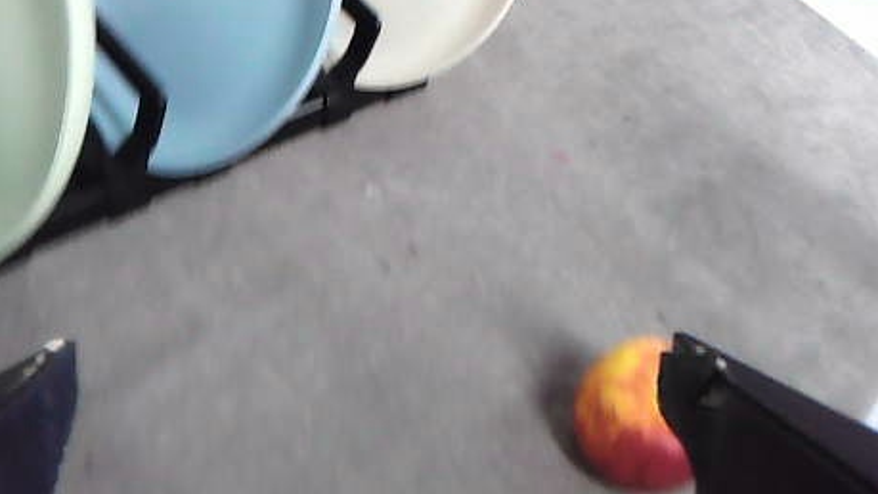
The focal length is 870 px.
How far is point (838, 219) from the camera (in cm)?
66.5
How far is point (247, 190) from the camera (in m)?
0.507
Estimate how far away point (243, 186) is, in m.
0.507
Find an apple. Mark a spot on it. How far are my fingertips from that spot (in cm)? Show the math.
Where the fingertips would meet: at (373, 366), depth ≈ 13.3 cm
Apple: at (630, 447), depth ≈ 41.9 cm
Ahead = object depth − fingertip depth = 41.9 − 13.3 = 28.6 cm
Right of the fingertips ≈ 12.3 cm
Down from the fingertips ≈ 9.6 cm
Straight-line distance = √(ahead² + right² + down²) = √(28.6² + 12.3² + 9.6²) = 32.6 cm
